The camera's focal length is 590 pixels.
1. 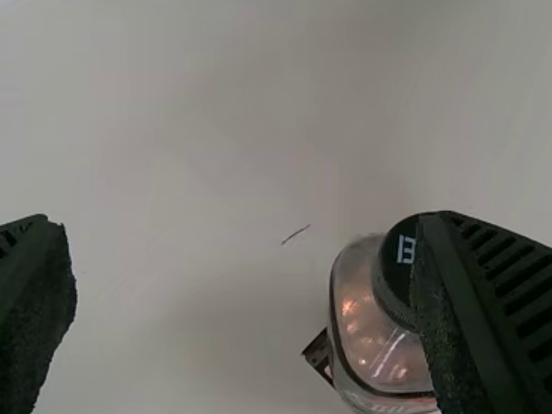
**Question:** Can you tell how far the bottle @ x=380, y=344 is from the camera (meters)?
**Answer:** 0.218

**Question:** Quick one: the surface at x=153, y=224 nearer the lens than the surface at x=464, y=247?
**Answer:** no

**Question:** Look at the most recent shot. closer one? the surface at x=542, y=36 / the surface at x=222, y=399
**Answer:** surface at x=222, y=399

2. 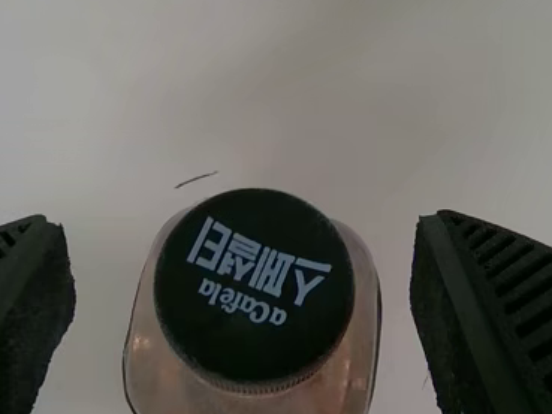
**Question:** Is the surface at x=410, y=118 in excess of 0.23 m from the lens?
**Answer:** yes

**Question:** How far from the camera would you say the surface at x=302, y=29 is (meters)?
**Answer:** 0.333

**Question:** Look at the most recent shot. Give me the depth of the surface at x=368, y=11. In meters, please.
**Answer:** 0.338

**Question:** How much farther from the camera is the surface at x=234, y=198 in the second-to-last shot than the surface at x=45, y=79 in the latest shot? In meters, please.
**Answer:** 0.077

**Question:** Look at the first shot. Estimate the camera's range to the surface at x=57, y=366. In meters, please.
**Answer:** 0.348

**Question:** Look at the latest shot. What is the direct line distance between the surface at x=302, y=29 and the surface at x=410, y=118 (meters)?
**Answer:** 0.082

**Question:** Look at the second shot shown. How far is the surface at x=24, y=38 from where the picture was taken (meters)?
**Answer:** 0.324

